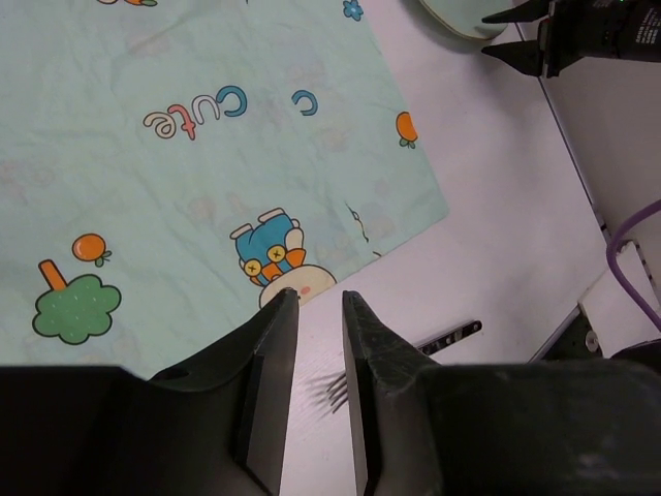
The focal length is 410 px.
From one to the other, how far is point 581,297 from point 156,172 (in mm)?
573

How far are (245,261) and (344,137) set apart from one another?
6.39 inches

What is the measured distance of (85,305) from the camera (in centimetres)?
27.9

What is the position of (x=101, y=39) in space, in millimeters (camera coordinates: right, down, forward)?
(-176, -162, 303)

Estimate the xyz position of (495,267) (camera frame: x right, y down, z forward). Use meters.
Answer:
(0.197, 0.016, 0.492)

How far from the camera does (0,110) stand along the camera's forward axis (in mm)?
268

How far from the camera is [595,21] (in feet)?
1.386

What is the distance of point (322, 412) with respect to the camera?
1.178 feet

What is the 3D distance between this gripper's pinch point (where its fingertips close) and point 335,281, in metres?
0.230

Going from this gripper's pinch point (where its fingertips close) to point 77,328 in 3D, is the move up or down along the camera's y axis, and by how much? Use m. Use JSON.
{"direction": "down", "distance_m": 0.035}

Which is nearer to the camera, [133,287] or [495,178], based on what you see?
[133,287]

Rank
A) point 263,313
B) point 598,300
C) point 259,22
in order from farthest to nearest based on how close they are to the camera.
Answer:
1. point 598,300
2. point 259,22
3. point 263,313

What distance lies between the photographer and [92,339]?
27.9 centimetres

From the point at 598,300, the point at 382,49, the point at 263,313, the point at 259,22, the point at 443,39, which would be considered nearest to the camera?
the point at 263,313

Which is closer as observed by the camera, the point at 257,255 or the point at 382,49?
the point at 257,255

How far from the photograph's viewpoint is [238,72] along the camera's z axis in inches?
13.98

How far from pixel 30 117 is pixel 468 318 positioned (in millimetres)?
439

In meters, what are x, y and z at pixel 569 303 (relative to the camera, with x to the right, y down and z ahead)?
(0.330, 0.069, 0.560)

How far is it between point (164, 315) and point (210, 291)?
0.038 m

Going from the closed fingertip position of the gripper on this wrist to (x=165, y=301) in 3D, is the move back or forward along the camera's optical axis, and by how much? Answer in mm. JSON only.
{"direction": "forward", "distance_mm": 155}

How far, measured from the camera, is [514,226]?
0.521m

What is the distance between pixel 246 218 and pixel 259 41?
0.549ft

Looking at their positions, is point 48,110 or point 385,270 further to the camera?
point 385,270

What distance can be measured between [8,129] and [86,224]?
0.254 feet

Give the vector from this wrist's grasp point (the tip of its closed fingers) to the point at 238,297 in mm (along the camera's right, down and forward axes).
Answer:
(-73, 19, 183)

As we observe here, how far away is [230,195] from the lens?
33.9 centimetres

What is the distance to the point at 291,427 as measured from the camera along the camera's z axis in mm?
344
